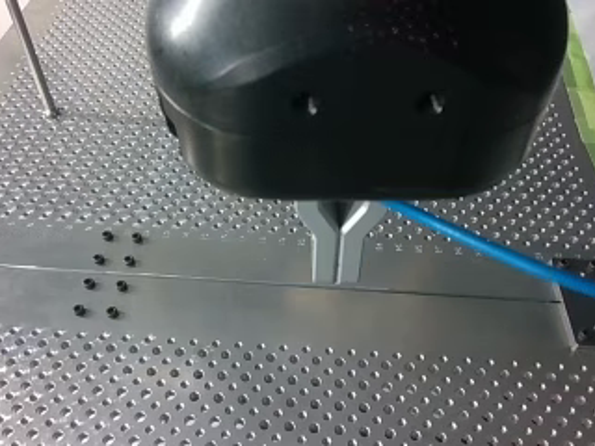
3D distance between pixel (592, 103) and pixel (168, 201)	56.2 cm
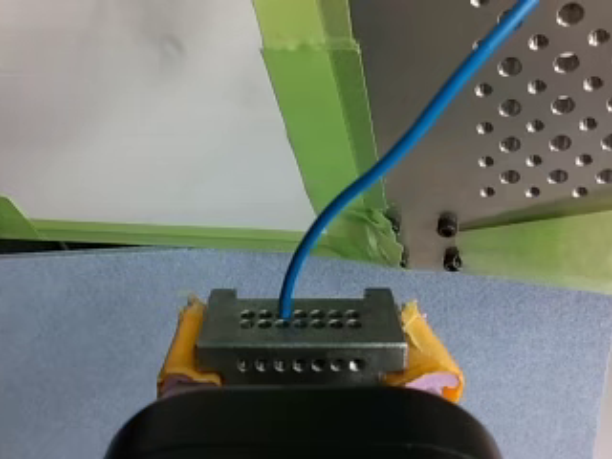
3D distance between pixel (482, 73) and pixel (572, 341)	25.3 cm
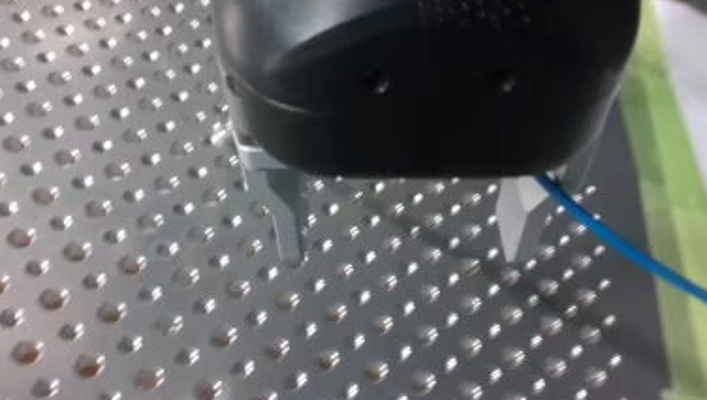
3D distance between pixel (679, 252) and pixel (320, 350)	21.3 cm
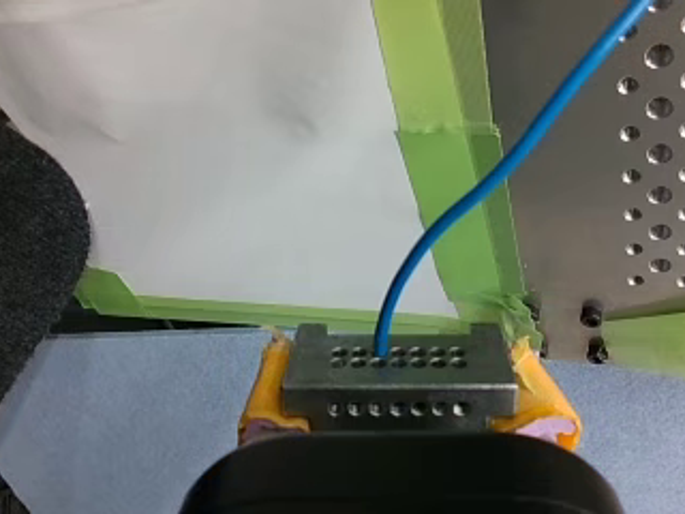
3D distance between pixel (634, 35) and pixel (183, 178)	23.6 cm
